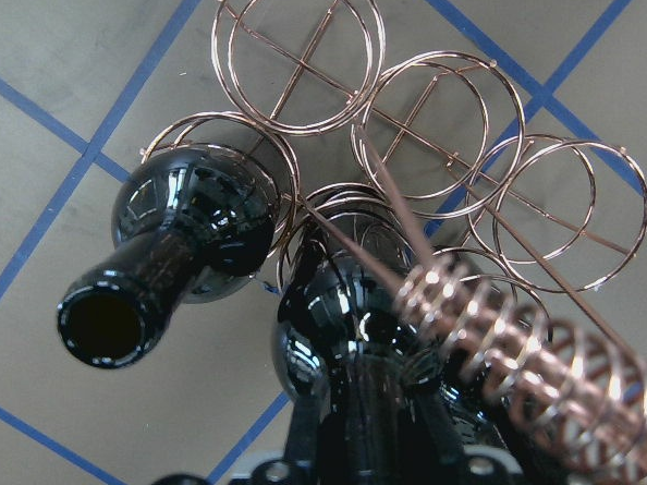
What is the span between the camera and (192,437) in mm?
442

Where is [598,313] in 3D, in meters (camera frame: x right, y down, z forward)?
(0.225, 0.058, 0.408)

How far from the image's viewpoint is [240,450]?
1.462ft

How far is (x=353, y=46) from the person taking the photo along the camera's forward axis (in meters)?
0.36

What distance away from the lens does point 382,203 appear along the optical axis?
1.195ft

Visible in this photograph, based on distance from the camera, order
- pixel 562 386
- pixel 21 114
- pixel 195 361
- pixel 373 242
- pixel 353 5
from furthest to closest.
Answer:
pixel 195 361, pixel 21 114, pixel 353 5, pixel 373 242, pixel 562 386

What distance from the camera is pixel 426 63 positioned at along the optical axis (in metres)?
0.35

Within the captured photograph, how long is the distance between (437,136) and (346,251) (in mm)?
190

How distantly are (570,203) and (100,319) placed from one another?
14.03 inches

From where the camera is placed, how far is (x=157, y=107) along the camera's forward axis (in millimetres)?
368

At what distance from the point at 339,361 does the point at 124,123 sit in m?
0.28

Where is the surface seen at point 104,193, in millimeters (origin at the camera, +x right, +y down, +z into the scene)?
(-167, -37, 385)

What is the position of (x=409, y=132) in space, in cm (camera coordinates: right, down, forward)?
(6.3, -8.1, 36.9)

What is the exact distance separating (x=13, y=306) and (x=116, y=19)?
24.0cm

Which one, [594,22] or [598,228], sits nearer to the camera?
[594,22]

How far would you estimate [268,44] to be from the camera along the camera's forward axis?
0.35m

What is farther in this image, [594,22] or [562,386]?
[594,22]

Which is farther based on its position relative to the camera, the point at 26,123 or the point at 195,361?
the point at 195,361

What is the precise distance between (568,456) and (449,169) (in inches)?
10.06

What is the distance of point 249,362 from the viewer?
42.2 centimetres

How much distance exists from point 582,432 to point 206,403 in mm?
346

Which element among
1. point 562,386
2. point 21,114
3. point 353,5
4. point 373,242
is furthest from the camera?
point 21,114

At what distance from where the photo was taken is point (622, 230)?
15.43 inches
